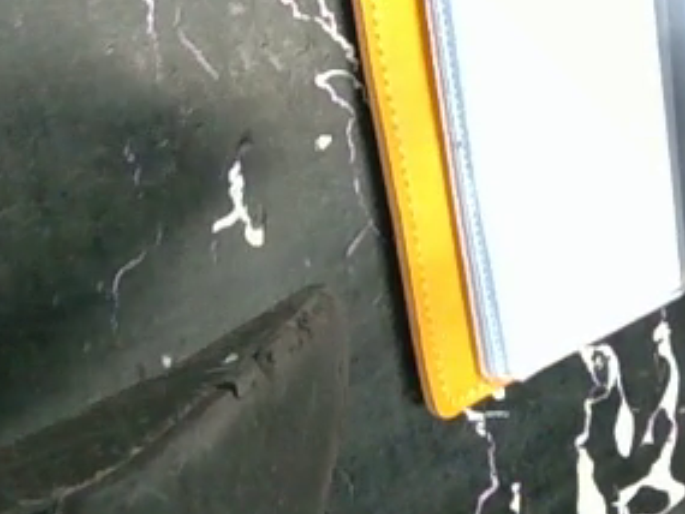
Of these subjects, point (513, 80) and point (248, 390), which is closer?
point (248, 390)

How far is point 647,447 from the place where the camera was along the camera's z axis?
273mm

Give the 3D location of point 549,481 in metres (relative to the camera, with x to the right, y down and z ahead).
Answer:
(0.051, 0.056, 0.256)

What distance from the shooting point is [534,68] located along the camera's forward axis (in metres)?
0.20

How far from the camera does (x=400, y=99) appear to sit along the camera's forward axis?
0.20 metres

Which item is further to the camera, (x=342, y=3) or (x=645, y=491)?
(x=645, y=491)

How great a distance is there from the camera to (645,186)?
0.751 feet

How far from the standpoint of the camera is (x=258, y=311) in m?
0.20

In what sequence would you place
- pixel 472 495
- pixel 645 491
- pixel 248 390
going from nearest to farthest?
pixel 248 390
pixel 472 495
pixel 645 491

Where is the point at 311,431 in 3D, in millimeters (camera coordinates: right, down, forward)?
(-3, 22, 135)

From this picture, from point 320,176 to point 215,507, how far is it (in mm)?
105

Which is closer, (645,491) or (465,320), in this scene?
(465,320)

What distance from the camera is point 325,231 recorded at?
205mm

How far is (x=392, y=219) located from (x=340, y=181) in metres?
0.01

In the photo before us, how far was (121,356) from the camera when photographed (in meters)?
0.19

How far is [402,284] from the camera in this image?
217 mm

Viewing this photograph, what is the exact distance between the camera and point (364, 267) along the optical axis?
0.694 feet

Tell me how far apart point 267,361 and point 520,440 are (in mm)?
142

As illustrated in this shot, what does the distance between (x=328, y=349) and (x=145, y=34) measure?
6.7 cm

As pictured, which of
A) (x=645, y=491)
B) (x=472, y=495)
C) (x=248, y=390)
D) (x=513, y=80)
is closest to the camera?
(x=248, y=390)

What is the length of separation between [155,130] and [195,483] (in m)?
0.10

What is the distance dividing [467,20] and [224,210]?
0.184 feet

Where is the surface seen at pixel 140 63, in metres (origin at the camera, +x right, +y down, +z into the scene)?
(-0.032, -0.032, 0.179)
